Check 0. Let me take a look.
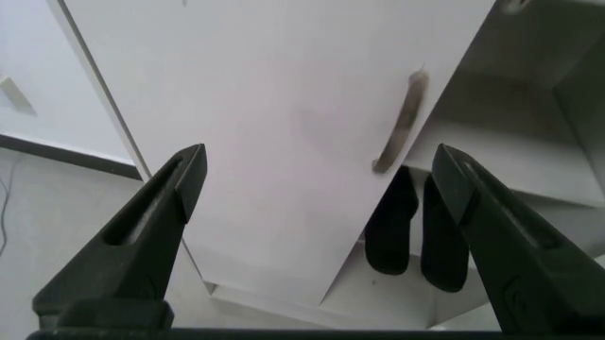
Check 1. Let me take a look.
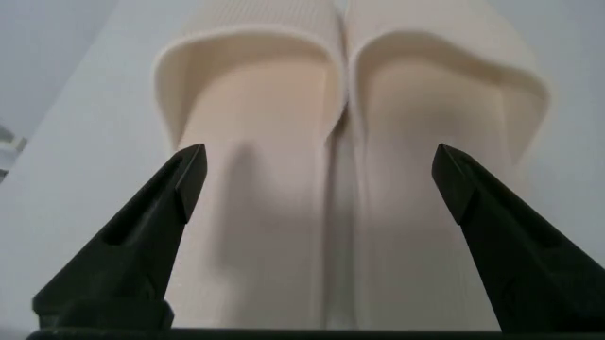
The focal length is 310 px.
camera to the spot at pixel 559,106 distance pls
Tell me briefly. The depth of the spot at pixel 559,106 is 18.2cm.
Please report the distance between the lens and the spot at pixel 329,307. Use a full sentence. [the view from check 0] Relative to the camera, the spot at pixel 329,307 sits at a depth of 58.9cm.
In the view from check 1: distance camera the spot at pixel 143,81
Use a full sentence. Judging by eye, the spot at pixel 143,81 is 20.4cm from the camera.
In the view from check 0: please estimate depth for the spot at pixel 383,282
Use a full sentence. The camera is separated from the spot at pixel 383,282 by 61.3cm.
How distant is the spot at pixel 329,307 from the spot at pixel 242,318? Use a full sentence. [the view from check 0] The actual distance between the spot at pixel 242,318 and the spot at pixel 329,307 is close to 22.0cm.
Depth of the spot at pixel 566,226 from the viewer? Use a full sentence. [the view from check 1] Judging by eye, the spot at pixel 566,226 is 14.4cm from the camera.
